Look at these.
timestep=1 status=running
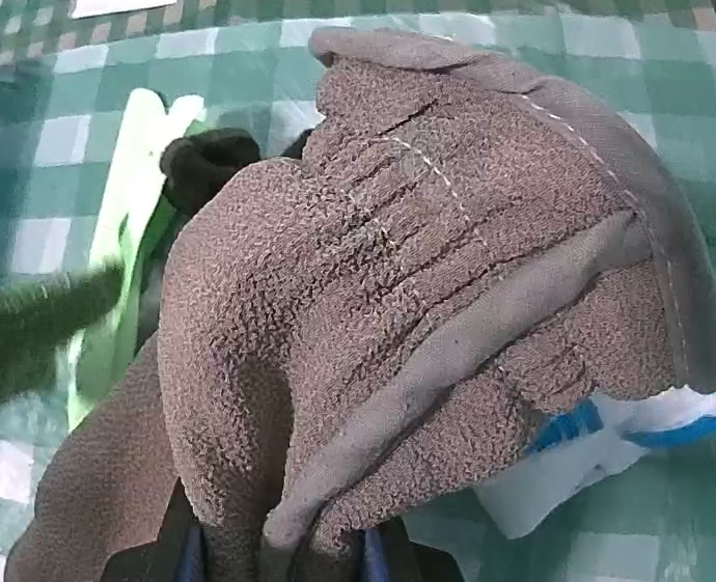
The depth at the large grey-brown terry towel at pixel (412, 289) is 3.6 in.
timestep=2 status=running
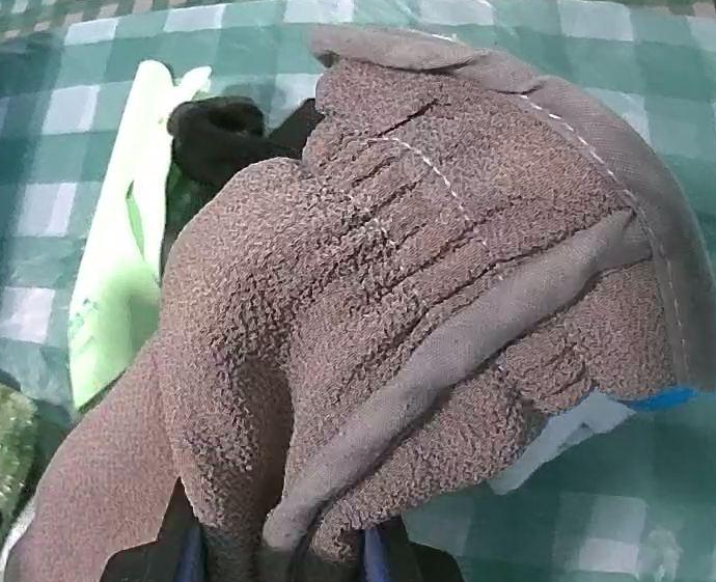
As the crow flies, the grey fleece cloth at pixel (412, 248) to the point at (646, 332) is 1.5 in.
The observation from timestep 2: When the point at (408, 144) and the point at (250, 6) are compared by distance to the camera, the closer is the point at (408, 144).
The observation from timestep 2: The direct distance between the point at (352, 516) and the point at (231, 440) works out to 0.9 in.
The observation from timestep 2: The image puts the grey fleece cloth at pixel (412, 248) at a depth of 3.6 in.
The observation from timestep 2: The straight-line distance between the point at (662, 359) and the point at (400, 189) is 2.0 in.
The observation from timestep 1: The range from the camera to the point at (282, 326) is 3.8 in.
